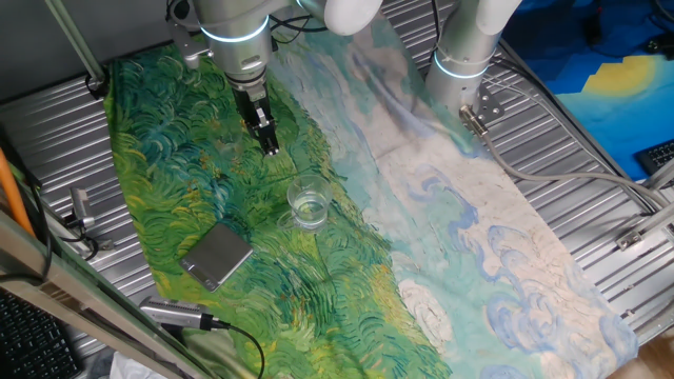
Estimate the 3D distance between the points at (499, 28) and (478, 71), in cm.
11.7
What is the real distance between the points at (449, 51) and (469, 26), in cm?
8.4
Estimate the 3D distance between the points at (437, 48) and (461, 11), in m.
0.134
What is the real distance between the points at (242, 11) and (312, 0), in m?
0.093
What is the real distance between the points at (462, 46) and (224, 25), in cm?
54.7
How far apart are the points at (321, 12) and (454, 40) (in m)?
0.468
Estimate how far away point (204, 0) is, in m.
0.621
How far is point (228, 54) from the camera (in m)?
0.704
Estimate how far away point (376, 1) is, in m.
0.643
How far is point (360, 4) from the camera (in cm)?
62.3
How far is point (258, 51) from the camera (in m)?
0.718
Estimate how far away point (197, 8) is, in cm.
64.8
